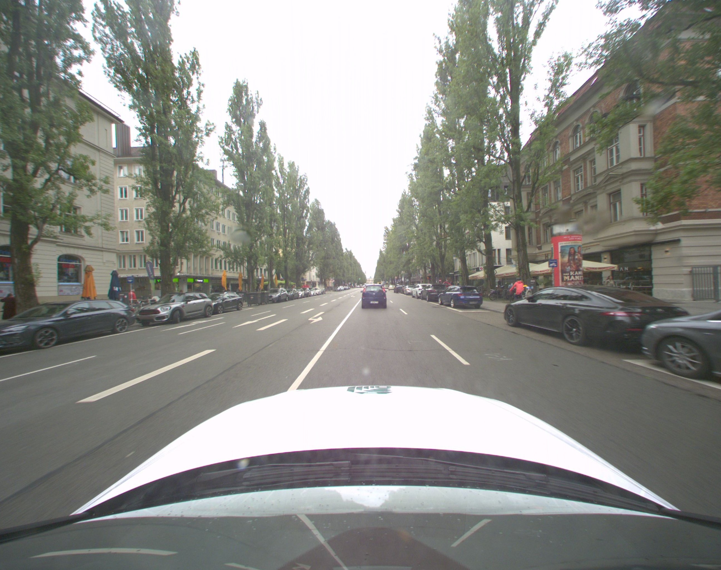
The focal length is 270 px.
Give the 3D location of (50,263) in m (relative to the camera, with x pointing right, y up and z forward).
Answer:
(-21.76, 1.36, 18.65)

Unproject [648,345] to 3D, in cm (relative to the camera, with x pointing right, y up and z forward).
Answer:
(506, -109, 482)

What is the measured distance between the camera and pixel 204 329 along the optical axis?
1076 cm

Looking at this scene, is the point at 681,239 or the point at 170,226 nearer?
the point at 681,239

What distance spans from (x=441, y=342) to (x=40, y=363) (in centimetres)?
976

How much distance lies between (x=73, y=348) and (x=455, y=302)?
1655 centimetres

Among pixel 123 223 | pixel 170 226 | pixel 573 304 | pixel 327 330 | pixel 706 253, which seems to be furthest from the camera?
pixel 123 223

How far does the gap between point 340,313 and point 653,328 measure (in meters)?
11.8

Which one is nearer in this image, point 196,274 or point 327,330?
point 327,330

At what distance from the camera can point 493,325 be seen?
31.8 ft

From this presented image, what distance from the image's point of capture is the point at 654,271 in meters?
16.6

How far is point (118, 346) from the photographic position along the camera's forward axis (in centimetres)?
805

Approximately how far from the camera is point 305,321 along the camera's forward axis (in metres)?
11.6

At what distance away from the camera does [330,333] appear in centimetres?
857

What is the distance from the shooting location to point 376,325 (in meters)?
10.3

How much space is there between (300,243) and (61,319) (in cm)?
4865

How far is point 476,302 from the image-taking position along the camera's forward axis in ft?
53.2

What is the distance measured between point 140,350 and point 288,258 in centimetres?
4447

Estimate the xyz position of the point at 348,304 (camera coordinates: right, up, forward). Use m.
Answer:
(-1.36, -1.66, 21.35)

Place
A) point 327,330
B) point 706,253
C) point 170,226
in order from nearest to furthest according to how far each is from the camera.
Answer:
point 327,330
point 706,253
point 170,226

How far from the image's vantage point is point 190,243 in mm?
21844

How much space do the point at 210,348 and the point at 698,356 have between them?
377 inches

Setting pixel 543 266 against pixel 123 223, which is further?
pixel 123 223
